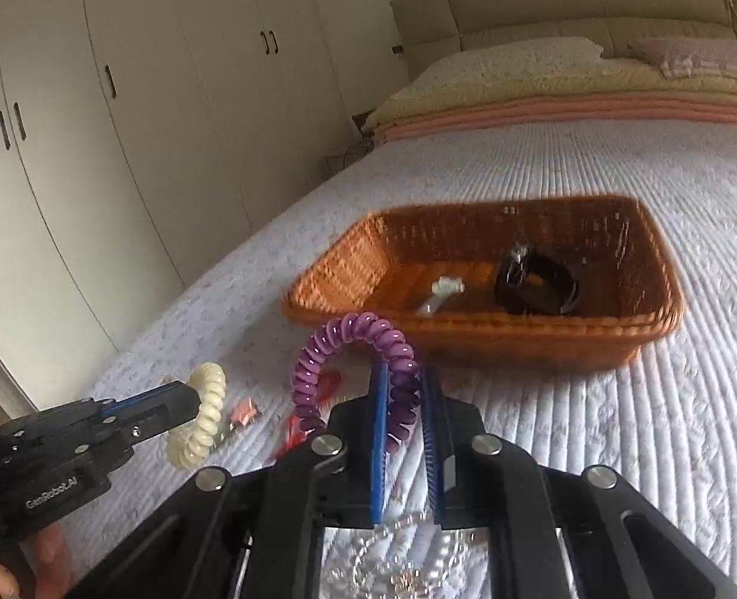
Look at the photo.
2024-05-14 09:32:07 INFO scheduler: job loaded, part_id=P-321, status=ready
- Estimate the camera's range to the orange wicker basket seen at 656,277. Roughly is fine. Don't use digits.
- Eighteen centimetres.
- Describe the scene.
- A gripper holds a coiled item above a bed with a pale quilted cover, and another gripper is at the left. A woven container and some small accessories lie on the bed. Light-colored cabinet doors line the wall, and pillows rest by the headboard.
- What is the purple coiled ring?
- It looks like a spiral hair tie.
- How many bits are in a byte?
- Eight bits
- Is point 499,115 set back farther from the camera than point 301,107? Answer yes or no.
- No.
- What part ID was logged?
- The logged part ID is P-321.
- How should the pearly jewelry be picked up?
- Lift it gently and slowly so it doesn't snag or tangle.
